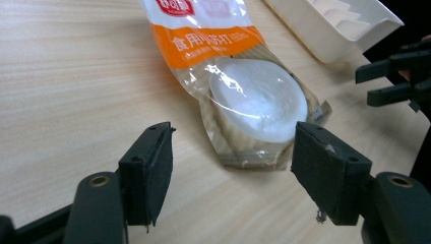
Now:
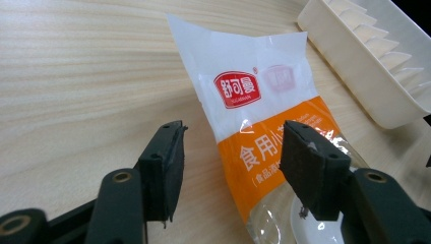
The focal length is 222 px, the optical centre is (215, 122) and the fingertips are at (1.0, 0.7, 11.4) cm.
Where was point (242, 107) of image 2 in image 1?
[177, 17]
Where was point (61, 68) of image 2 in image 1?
out of view
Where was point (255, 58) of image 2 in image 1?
out of view
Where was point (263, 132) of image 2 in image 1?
[192, 32]
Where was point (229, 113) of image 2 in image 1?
[165, 16]
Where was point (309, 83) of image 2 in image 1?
[244, 16]
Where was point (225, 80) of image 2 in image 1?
out of view
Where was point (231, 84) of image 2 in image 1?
[168, 1]
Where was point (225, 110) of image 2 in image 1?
[161, 13]
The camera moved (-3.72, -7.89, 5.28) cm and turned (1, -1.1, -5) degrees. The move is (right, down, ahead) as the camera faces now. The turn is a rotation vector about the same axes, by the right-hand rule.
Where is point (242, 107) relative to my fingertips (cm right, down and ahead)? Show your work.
Match in image 1: (177, 17)
Lens distortion: small
Without the rotation = (177, 17) rotated by (-1, 1.1, 5) degrees = (191, 19)
Disparity in y = 19 - 107 = -88 px
Pixels from centre = 19 - 122 = -103 px
Depth = (focal length · move down - pixels from centre · move ahead) / disparity = (222 · (-7.89) - (-103) · 5.28) / (-88) = (-1751.58 - (-543.84)) / (-88) = -1207.74 / (-88) = 13.7 cm
Right of the camera = (x - centre x) · depth / focal length = (242 - 215) · 13.7 / 222 = 1.7 cm
Down from the camera = (y - centre y) · depth / focal length = (107 - 122) · 13.7 / 222 = -0.9 cm
From the fingertips = (right, down, depth) - fingertips = (1.7, -0.9, 13.7) - (1.0, 0.7, 11.4) = (0.7, -1.6, 2.3) cm
Would closing now pinch that exact spot? no
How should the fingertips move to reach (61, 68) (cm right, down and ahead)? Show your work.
Match in image 1: out of view, so can't triangulate
Estimated depth ≈ 12.0 cm
Right of the camera ≈ -8.5 cm
Down from the camera ≈ -2.9 cm
From the fingertips = (right, down, depth) - fingertips = (-8.5, -2.9, 12.0) - (1.0, 0.7, 11.4) = (-9.5, -3.6, 0.6) cm
Would closing now pinch that exact spot? no
